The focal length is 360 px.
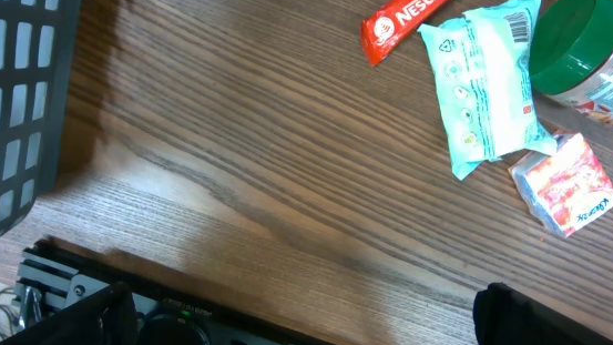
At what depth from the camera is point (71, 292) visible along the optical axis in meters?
0.307

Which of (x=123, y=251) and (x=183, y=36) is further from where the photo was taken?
(x=123, y=251)

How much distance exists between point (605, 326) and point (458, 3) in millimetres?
341

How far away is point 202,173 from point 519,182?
265 mm

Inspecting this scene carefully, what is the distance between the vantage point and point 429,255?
32.8 centimetres

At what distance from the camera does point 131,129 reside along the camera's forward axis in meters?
0.300

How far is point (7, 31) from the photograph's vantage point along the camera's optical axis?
194 mm

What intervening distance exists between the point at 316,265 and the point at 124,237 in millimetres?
177

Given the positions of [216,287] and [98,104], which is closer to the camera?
[98,104]

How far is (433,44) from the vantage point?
26.2 centimetres

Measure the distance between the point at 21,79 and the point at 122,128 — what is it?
0.289ft

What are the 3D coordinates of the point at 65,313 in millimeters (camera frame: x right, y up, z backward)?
(-49, -29, -74)

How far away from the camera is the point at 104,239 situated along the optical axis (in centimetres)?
32.8

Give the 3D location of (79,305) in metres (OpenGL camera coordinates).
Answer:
(-0.049, -0.029, -0.077)

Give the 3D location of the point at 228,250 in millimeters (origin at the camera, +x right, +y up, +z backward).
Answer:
(-71, -71, -329)

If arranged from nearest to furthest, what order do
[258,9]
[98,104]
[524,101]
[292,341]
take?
[524,101] → [258,9] → [98,104] → [292,341]

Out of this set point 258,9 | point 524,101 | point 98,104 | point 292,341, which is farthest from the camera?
point 292,341

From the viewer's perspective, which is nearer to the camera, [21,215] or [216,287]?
[21,215]

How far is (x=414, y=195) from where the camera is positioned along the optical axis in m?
0.312

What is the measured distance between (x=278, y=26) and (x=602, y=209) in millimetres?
298

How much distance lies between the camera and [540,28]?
25.6 centimetres

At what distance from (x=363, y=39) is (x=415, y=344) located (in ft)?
0.955

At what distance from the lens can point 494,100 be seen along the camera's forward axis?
0.815ft
